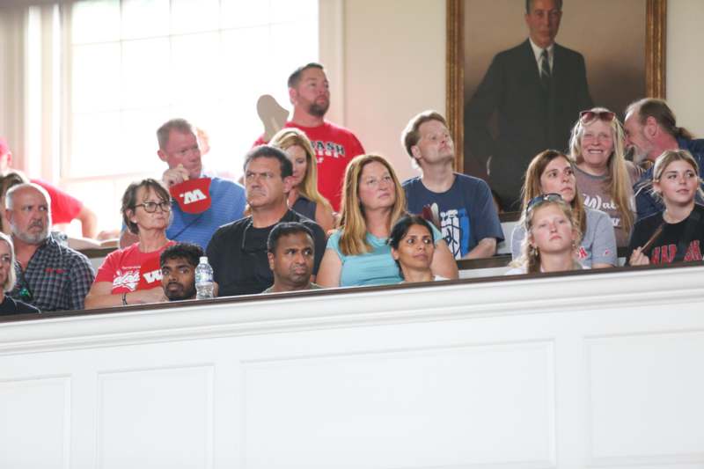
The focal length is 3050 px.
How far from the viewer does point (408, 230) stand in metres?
11.9

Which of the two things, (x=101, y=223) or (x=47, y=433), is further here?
(x=101, y=223)

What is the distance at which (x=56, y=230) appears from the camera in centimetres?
1648

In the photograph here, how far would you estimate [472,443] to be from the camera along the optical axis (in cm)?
1084

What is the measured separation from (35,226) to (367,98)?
353cm

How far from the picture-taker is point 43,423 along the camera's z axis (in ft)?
38.2

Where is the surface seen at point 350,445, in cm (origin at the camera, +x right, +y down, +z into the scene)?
(0, 76, 1103)

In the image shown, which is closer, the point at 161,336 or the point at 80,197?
the point at 161,336

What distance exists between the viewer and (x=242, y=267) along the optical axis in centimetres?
1246

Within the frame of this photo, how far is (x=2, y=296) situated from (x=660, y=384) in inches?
121

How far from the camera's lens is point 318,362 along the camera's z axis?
36.8 feet

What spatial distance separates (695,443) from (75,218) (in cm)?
679

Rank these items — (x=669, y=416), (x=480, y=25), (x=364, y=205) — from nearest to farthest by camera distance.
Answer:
(x=669, y=416) < (x=364, y=205) < (x=480, y=25)

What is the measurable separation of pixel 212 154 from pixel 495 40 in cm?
193

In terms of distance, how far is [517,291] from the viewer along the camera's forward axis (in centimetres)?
1089

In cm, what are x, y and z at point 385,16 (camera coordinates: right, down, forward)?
(18, -121, 1696)

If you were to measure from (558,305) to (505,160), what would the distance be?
17.4 ft

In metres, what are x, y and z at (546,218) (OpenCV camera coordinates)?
(0.73, -0.06, 11.52)

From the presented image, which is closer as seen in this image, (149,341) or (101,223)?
(149,341)

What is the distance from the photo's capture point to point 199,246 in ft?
41.2

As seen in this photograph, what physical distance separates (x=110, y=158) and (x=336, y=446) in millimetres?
7082

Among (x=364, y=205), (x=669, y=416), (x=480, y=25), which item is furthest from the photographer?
(x=480, y=25)

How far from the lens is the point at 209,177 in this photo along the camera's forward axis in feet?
48.0
